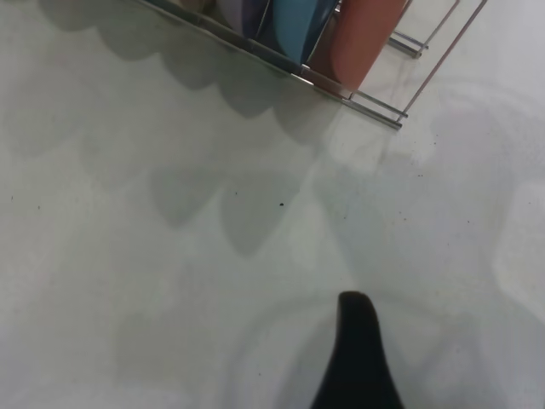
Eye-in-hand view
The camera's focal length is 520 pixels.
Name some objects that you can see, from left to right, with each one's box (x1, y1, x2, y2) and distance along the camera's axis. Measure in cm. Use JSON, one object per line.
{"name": "metal wire rack", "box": [136, 0, 488, 130], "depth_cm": 41.0}
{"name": "blue plate", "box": [273, 0, 338, 63], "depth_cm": 26.5}

